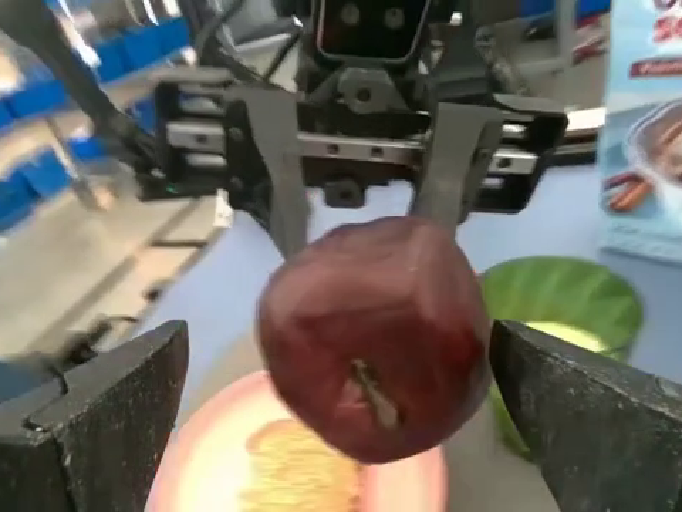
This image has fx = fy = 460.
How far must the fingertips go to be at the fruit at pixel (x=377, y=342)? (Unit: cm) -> approx 1.1 cm
